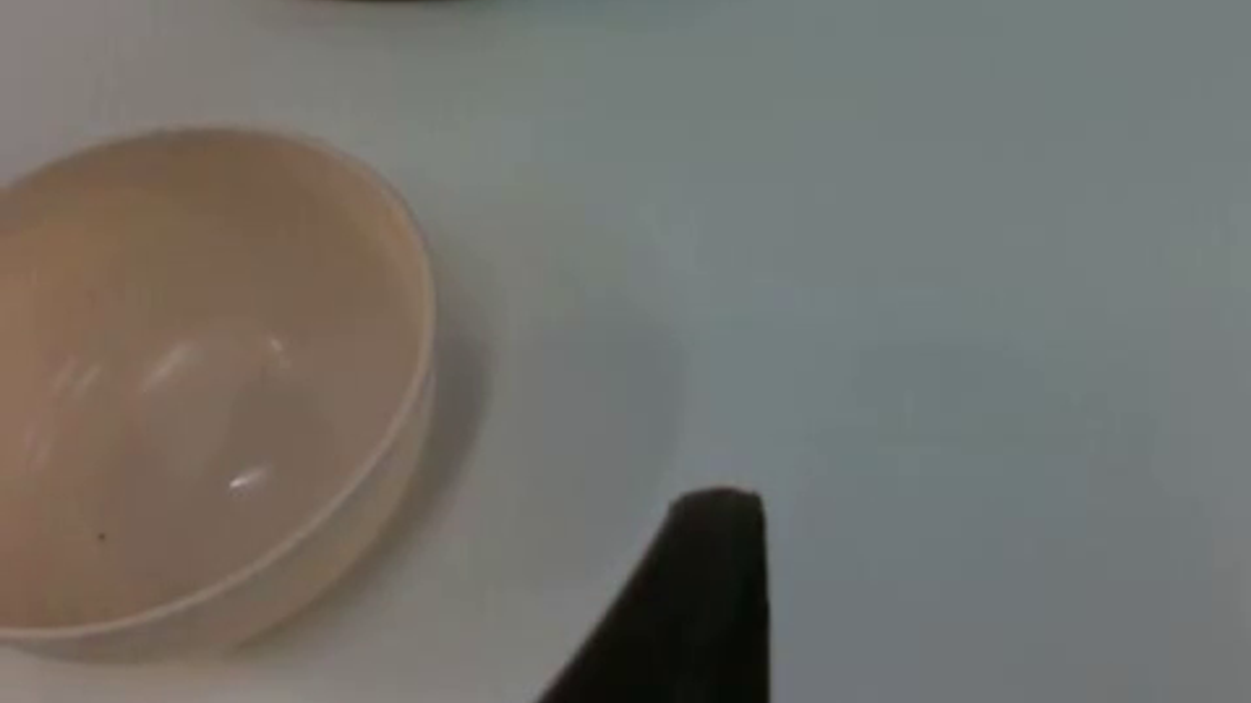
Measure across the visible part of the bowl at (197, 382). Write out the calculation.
Real size ≈ 13.8 cm
Opposite edges: (218, 129), (218, 649)
Apparent size = 649 − 129 = 520 px
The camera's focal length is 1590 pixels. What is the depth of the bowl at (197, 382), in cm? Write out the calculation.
Distance from the camera = focal length × real size ÷ apparent size = 1590 × 13.8 ÷ 520 = 42.2 cm
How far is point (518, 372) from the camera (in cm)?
46.0
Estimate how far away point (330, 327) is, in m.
0.46
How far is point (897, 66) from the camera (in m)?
0.53
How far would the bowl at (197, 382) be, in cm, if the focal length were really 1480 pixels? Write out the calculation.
Distance from the camera = focal length × real size ÷ apparent size = 1480 × 13.8 ÷ 520 = 39.3 cm
